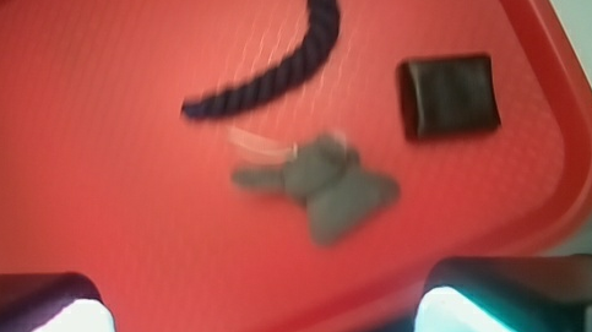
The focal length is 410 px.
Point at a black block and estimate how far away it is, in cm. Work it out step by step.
Pixel: (449, 97)
Endpoints: (401, 102), (493, 89)
Apparent size = sqrt((493 - 401)^2 + (102 - 89)^2) = 93 px
Actual size: about 5.0 cm
Distance = focal length * actual size / apparent size = 410 * 5.0 / 93 = 22.0 cm
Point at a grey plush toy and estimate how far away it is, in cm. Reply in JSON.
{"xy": [322, 183], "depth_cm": 21.7}
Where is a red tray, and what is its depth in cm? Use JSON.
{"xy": [22, 159], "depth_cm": 27.2}
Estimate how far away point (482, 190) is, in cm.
23.1
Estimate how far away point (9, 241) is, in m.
0.276
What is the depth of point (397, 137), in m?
0.237
